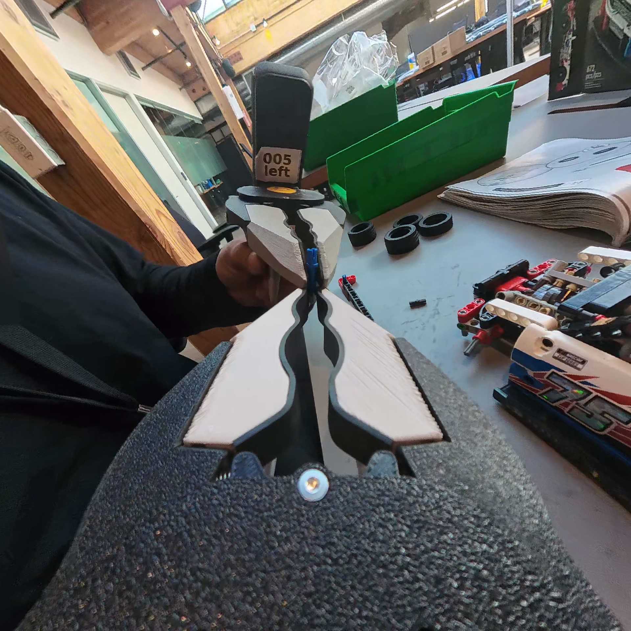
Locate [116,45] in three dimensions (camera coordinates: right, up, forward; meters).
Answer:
(-2.817, 3.811, 3.742)

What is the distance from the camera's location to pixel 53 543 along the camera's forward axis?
14.0cm

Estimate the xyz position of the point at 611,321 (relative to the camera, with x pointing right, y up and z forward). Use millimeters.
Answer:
(129, -3, 116)

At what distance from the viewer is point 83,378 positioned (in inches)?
7.57

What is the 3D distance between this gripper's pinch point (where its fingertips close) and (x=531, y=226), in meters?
0.284

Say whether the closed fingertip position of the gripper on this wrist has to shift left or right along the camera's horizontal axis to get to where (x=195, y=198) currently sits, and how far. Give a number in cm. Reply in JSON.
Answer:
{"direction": "left", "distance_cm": 223.8}

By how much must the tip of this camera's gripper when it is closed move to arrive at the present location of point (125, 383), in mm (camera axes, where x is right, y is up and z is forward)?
(-160, -72, 71)

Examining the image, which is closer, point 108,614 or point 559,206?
point 108,614

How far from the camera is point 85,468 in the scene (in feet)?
0.545

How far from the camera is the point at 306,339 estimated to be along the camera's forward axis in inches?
11.88

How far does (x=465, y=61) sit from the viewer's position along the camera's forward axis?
8.178 ft

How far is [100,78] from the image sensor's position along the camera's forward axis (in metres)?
3.438

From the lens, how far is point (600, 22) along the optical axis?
0.459 metres

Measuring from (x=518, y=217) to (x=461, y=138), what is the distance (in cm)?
21.8

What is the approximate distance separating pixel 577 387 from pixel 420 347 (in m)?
0.107

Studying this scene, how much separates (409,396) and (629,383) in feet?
0.358

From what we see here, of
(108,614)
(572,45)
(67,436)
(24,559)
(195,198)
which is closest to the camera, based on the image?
(108,614)

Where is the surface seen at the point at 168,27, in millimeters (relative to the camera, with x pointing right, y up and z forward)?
(-2513, 4923, 4524)

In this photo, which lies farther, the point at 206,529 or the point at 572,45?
the point at 572,45

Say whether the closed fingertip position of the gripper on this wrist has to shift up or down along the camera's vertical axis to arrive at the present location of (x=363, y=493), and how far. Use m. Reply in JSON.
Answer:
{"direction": "down", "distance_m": 0.048}

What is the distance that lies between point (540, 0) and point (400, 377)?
3.861m

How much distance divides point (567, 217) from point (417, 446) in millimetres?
310

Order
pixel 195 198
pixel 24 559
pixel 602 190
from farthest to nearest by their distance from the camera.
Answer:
pixel 195 198 > pixel 602 190 > pixel 24 559

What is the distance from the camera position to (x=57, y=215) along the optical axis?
0.255m

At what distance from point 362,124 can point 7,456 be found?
0.821 metres

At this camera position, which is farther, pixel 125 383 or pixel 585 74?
pixel 585 74

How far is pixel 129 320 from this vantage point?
0.805 ft
